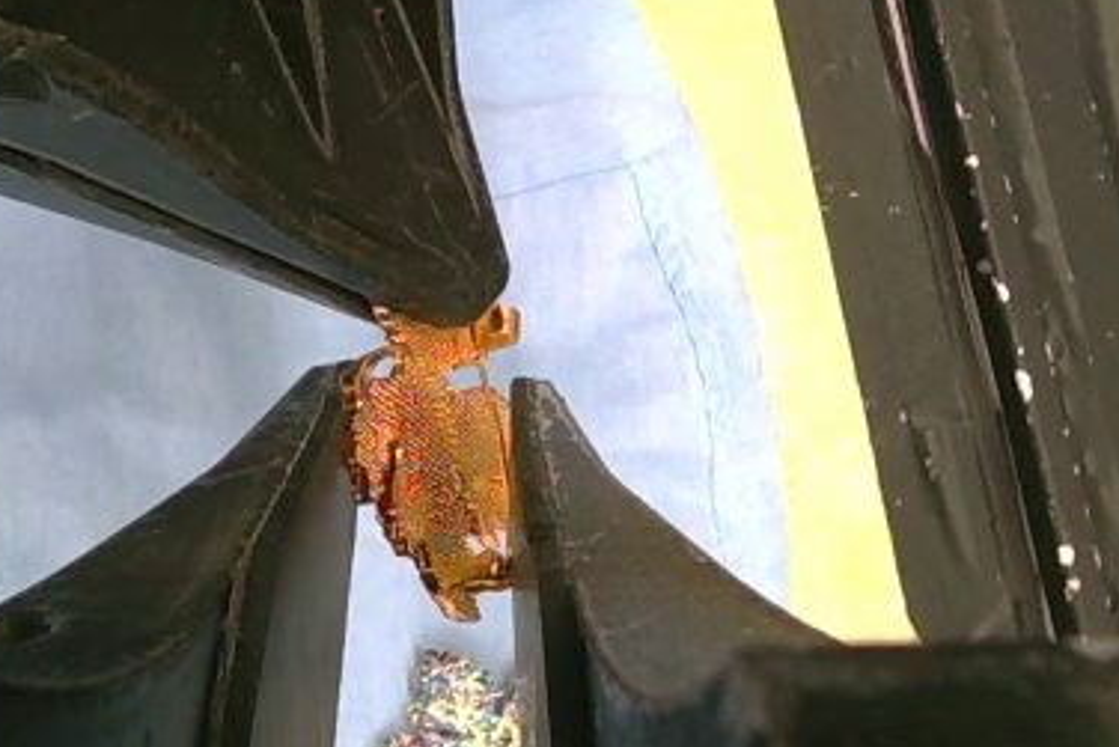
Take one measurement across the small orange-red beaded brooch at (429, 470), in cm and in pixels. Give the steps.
Physical size ≈ 3.1 cm
Edge pixels: (425, 580), (435, 327)
Size in the image = √((435 − 425)² + (580 − 327)²) = 253 px
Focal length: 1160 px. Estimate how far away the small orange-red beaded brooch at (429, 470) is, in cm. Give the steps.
Distance from the camera = focal length × physical size ÷ size in the image = 1160 × 3.1 ÷ 253 = 14.2 cm
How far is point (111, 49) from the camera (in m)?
0.104
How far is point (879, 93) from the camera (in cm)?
30.5
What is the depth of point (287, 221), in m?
0.119
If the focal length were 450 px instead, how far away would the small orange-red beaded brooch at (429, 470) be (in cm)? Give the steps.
Distance from the camera = focal length × physical size ÷ size in the image = 450 × 3.1 ÷ 253 = 5.5 cm
